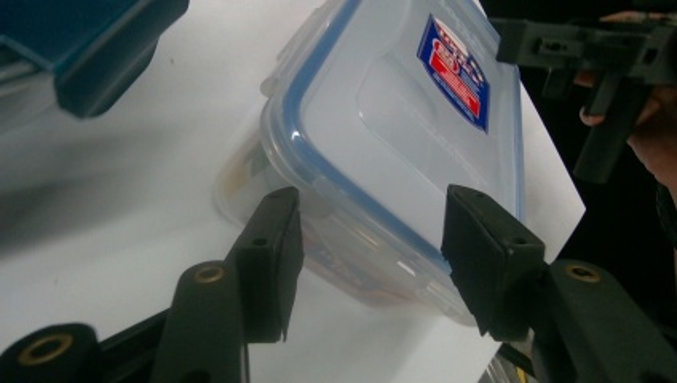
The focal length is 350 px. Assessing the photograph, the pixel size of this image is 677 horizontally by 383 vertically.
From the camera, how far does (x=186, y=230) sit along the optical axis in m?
0.13

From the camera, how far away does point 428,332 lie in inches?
7.63

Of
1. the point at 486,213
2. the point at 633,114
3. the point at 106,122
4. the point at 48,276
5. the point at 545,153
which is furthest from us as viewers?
the point at 545,153

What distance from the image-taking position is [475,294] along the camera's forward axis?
0.246ft

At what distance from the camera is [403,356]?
0.18 meters

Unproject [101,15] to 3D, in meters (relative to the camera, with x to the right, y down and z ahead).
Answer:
(-0.049, -0.036, 0.070)

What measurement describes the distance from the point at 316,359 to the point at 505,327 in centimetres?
9.8

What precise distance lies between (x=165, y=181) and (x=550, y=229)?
35.8cm

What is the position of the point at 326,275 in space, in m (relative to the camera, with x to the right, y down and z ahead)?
(-0.006, 0.038, 0.158)

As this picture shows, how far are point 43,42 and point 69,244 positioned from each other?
0.07m

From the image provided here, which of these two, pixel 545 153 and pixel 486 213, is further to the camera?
pixel 545 153

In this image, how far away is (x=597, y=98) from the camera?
0.712 ft

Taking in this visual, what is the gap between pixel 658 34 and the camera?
183mm

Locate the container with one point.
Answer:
(399, 120)

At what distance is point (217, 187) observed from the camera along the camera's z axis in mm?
141

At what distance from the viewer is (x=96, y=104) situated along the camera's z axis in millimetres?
74

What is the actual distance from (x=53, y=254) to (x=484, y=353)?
9.01 inches

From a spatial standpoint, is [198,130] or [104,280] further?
[198,130]
